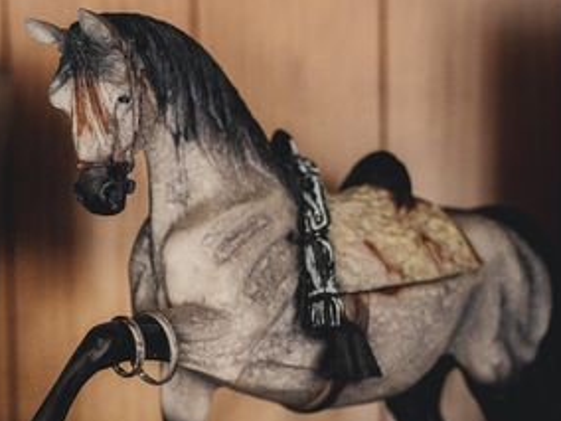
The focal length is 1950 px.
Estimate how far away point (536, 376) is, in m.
0.682
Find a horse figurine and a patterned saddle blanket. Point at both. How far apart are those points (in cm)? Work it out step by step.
Horse figurine: pixel (265, 289), depth ≈ 60.5 cm
Patterned saddle blanket: pixel (394, 242), depth ≈ 63.3 cm
Difference in the image plane ≈ 4.7 cm
Depth difference = 63.3 − 60.5 = 2.8 cm
Straight-line distance = √(difference in the image plane² + depth difference²) = √(4.7² + 2.8²) = 5.5 cm
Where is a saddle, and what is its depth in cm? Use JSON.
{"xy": [362, 248], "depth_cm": 62.6}
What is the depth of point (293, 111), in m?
0.775
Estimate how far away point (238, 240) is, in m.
0.605
